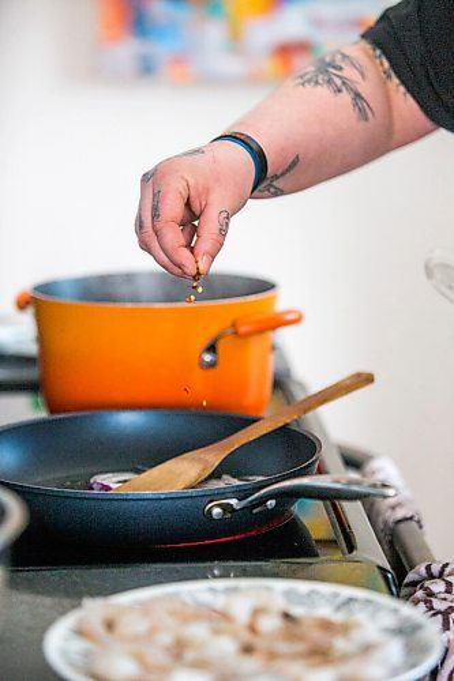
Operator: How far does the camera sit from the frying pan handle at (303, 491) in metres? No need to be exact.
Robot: 1.5
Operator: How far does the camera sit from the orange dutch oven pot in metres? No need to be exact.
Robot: 1.9
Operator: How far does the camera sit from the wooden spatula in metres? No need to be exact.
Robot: 1.7
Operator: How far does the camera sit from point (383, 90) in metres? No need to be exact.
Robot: 2.0
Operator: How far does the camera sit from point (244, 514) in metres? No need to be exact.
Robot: 1.5
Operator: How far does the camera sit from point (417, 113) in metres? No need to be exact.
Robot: 2.0
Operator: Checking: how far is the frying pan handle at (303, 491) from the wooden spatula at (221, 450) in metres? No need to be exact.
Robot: 0.2
